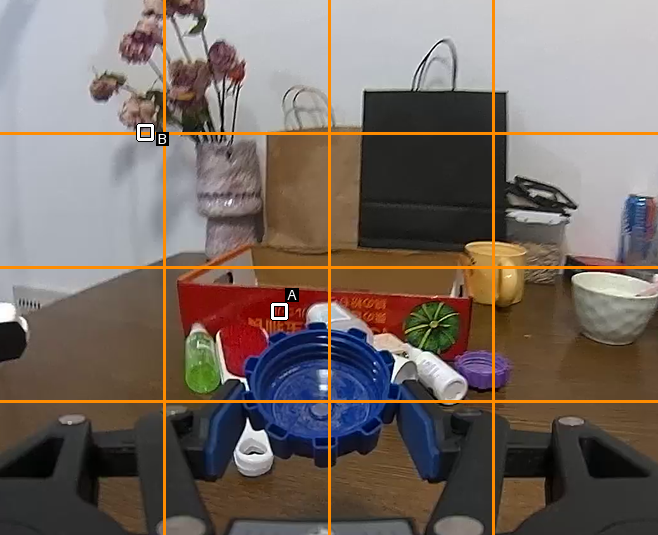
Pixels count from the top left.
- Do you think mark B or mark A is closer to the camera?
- It's mark A.
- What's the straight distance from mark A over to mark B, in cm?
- roughly 77.5cm
